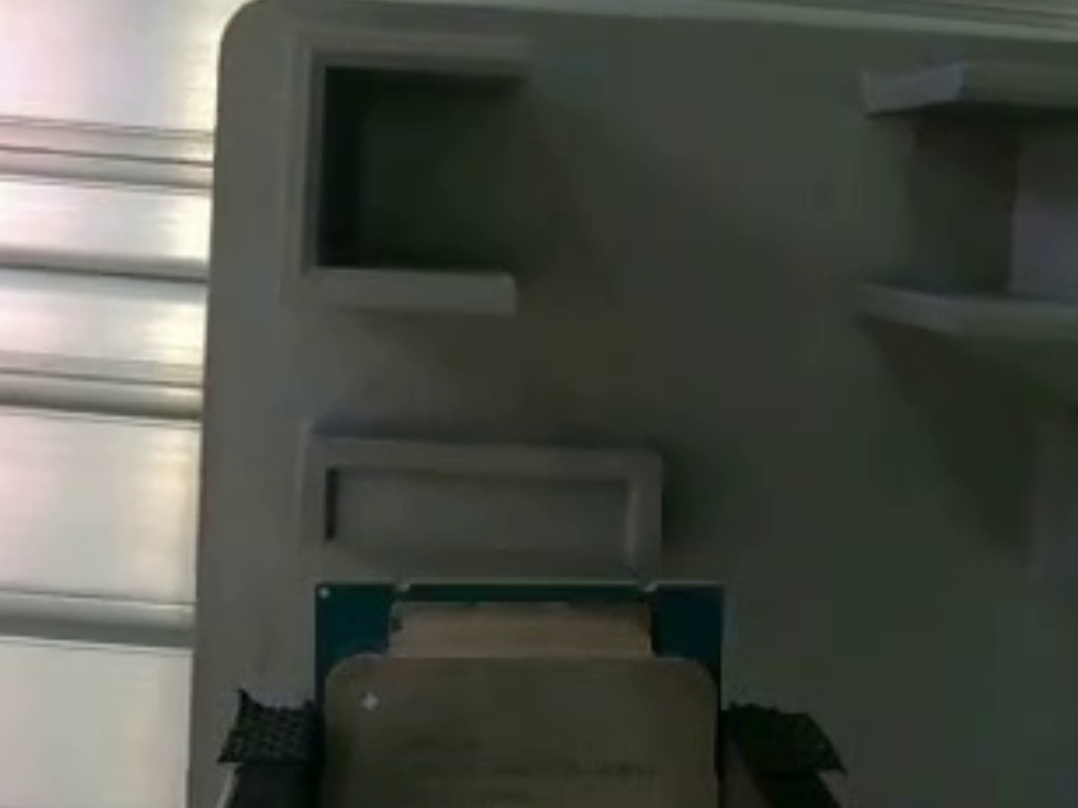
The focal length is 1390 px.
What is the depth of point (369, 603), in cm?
15.1
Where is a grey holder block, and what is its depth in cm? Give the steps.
Pixel: (1062, 155)
Opposite edges: (1012, 338), (1024, 65)
Apparent size = sqrt((1024 - 1012)^2 + (338 - 65)^2) = 273 px
True size: about 3.9 cm
Distance from the camera = focal length * true size / apparent size = 1390 * 3.9 / 273 = 19.9 cm
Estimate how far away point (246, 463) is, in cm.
23.1
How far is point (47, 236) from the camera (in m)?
0.236
